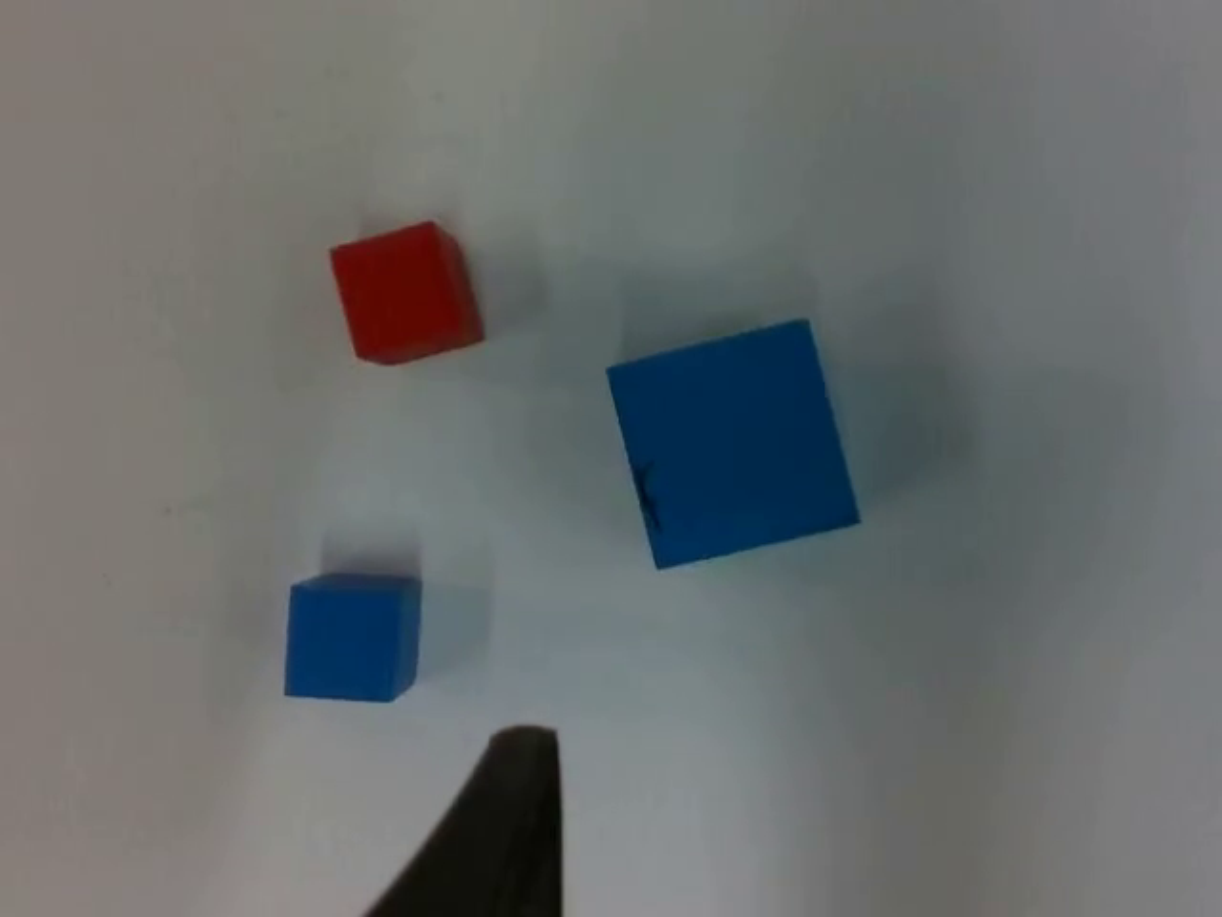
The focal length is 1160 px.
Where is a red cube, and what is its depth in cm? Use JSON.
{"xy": [405, 291], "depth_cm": 29.8}
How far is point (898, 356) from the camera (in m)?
0.314
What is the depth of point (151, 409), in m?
0.332
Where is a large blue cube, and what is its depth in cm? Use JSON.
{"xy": [730, 442], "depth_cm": 26.8}
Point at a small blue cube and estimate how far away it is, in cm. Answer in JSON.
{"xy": [352, 637], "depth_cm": 29.6}
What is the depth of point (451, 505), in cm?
32.3
